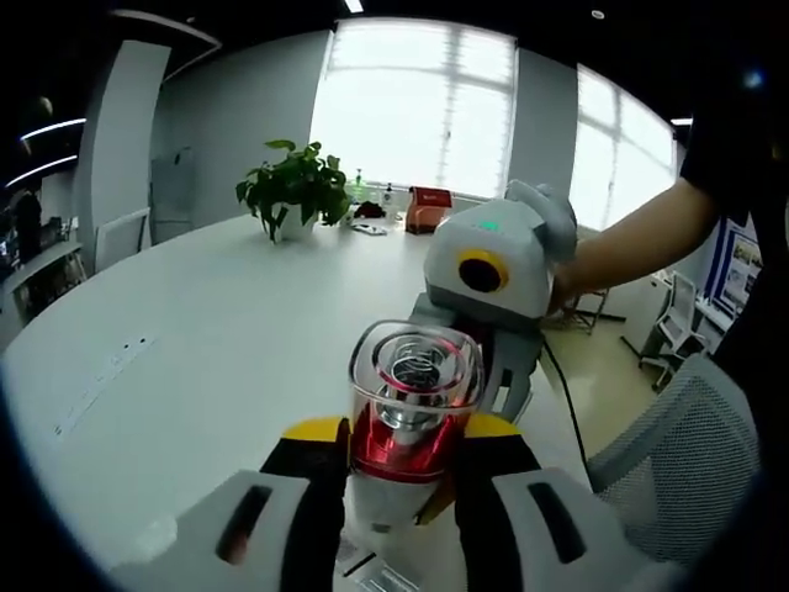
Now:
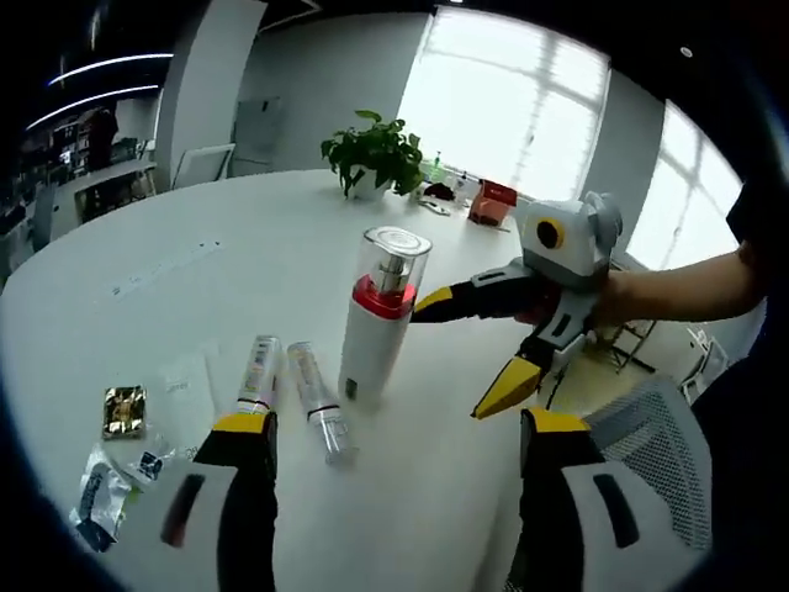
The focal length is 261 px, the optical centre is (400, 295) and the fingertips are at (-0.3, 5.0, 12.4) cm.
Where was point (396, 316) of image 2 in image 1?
[428, 479]
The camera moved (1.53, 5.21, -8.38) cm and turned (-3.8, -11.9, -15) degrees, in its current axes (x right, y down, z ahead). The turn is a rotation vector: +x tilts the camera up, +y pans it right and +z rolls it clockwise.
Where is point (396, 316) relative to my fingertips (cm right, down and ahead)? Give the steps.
Same point in image 1: (428, 479)
Lens distortion: too large to triangulate
Depth ≈ 17.1 cm
Right of the camera = (x - centre x) * depth / focal length = (396 - 400) * 17.1 / 261 = -0.3 cm
Down from the camera = (y - centre y) * depth / focal length = (316 - 295) * 17.1 / 261 = 1.4 cm
Offset = (right, down, depth) - fingertips = (-0.3, 1.4, 17.1) - (-0.3, 5.0, 12.4) = (0.0, -3.6, 4.7) cm
Would closing now pinch that exact spot? no
